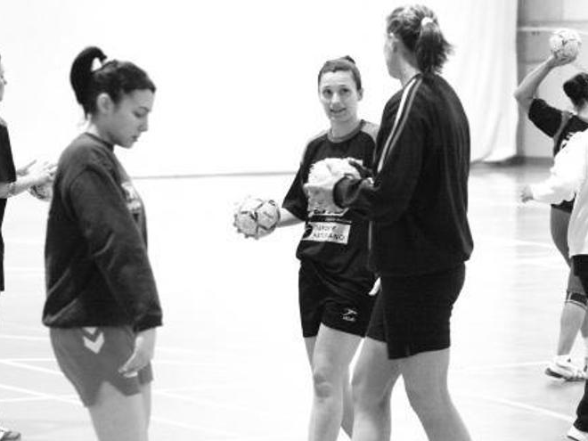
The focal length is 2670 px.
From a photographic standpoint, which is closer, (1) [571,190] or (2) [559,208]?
(1) [571,190]

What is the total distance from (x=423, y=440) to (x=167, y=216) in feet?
65.7

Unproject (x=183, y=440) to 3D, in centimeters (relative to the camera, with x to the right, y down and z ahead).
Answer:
(-58, 115, 1398)

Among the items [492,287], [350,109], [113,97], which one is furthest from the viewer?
[492,287]

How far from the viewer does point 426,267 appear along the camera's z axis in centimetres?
988

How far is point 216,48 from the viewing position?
46026 mm

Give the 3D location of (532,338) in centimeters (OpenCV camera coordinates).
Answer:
(173, 86, 1943)

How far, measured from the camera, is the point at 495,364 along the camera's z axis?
17.6 meters

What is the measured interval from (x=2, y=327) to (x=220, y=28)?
26309mm

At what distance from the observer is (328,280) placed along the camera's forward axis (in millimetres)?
11769

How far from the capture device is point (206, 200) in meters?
38.4

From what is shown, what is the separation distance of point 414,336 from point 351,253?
1853 millimetres

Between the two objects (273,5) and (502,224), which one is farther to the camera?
(273,5)

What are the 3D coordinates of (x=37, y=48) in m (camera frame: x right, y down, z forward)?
(-4.07, -2.73, 42.50)

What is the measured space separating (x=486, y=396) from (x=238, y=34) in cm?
3089

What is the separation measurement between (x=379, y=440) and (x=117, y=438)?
7.17ft

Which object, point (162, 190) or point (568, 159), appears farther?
point (162, 190)

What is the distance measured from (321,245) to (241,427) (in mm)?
2805

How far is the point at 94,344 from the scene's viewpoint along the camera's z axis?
8543 millimetres

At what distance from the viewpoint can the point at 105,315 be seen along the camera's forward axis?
8528mm

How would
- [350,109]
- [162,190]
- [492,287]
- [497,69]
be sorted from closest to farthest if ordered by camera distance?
[350,109]
[492,287]
[162,190]
[497,69]

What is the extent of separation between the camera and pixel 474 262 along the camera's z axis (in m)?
27.0

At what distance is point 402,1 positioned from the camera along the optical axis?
4911cm
